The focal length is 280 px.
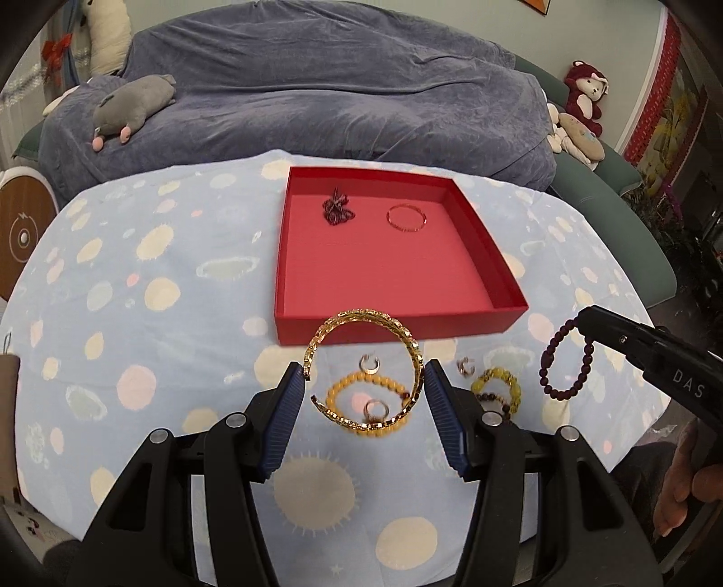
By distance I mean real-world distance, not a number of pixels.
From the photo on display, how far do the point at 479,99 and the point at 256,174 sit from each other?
117.8cm

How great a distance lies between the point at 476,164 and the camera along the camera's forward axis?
0.927 m

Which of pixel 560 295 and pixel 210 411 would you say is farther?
pixel 560 295

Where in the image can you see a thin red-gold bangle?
[407, 219]

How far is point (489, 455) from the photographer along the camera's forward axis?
6.1 cm

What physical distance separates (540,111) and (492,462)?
5.350 feet

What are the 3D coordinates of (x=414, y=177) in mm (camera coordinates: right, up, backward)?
(77, 171, -379)

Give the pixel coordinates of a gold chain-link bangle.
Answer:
(366,361)

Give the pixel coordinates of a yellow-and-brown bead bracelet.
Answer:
[497,390]

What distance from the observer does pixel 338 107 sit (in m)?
0.798

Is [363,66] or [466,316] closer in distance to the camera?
[466,316]

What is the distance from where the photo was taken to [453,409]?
0.080 m

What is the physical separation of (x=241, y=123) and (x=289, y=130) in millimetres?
165

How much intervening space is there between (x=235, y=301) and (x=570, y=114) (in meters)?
2.354

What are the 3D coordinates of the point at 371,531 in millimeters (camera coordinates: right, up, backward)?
(7, -180, -154)

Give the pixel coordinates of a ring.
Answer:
[377, 408]

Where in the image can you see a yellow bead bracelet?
(357, 388)

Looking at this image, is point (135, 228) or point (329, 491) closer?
point (329, 491)

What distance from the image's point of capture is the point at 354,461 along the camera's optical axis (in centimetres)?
18.9

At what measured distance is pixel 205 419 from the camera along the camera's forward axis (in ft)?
0.608

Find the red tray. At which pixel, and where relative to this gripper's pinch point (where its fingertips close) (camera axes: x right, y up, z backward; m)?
(384, 271), offset (0.025, 0.060, -0.182)

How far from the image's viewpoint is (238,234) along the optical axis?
31.5 centimetres

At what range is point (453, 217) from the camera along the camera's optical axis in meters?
0.388
